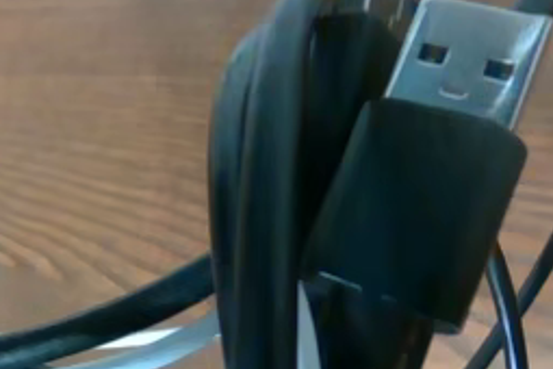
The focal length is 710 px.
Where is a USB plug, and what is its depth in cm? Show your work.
Position in the image: (476, 44)
Endpoints: (407, 40), (533, 73)
Size in pixels = √((533 - 407)² + (73 - 40)²) = 130 px
Actual size ≈ 1.5 cm
Distance = focal length · actual size / size in pixels = 710 · 1.5 / 130 = 8.2 cm
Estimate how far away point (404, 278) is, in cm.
7.5
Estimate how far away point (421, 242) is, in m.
0.076
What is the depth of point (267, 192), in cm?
7.0
